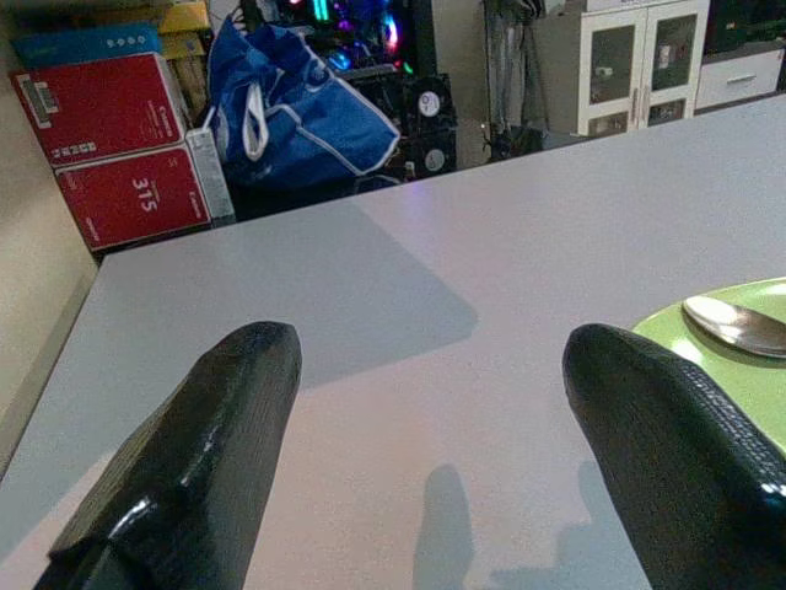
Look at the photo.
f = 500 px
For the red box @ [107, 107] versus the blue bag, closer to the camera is the red box.
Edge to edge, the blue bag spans 9.4 inches.
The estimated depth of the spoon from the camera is 11.0 inches.
